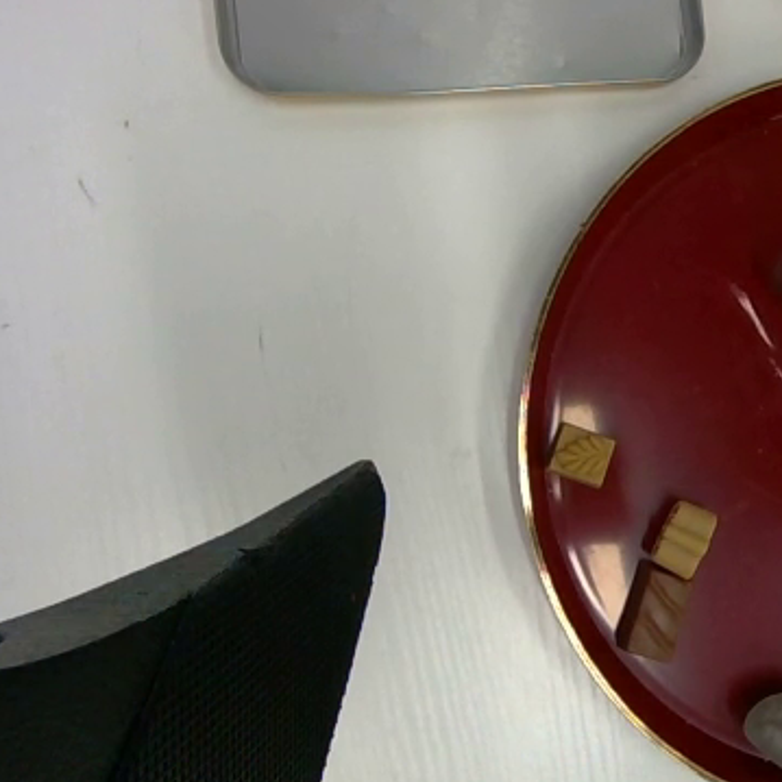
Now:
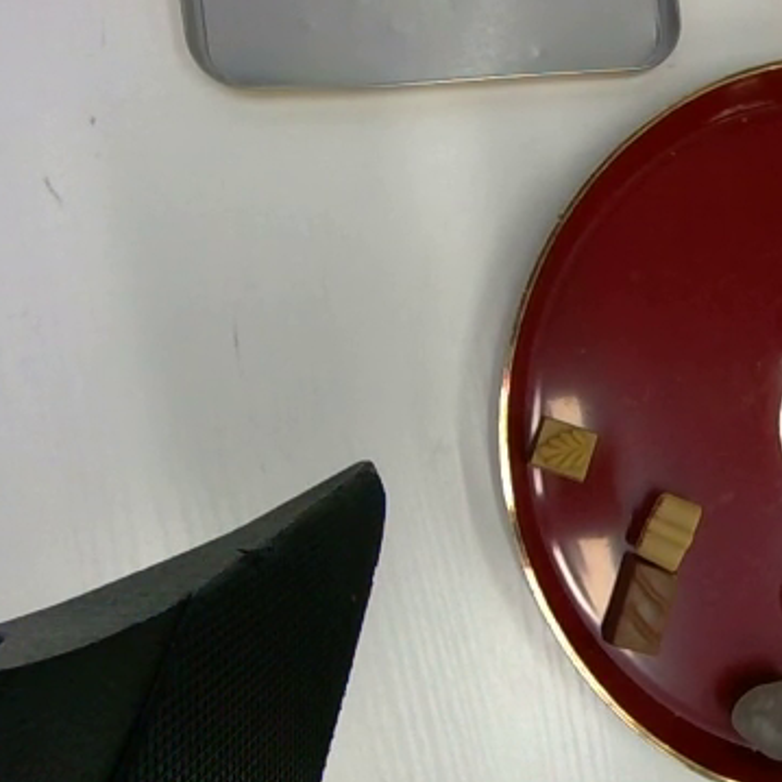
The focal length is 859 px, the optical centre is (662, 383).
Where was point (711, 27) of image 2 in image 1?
[735, 39]
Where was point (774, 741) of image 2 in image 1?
out of view
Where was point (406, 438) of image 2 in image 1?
[426, 442]
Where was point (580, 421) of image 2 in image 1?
[598, 428]
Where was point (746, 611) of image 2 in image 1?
[759, 620]
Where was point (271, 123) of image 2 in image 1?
[300, 128]
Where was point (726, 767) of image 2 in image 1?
[738, 776]
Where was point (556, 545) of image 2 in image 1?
[572, 550]
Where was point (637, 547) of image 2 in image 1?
[652, 554]
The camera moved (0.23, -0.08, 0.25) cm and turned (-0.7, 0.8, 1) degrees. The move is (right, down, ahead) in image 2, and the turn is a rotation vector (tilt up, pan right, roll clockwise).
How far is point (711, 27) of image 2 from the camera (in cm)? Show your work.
In image 1: (735, 39)
Lens distortion: small
Without the rotation = (735, 39) rotated by (0.7, -0.8, -1) degrees = (717, 26)
Shift in x = 717 − 711 = 6 px, too small to triangulate
Depth by eye ≈ 36.0 cm
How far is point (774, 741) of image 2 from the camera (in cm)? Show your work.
In image 1: out of view, so can't triangulate
Depth by eye ≈ 32.8 cm
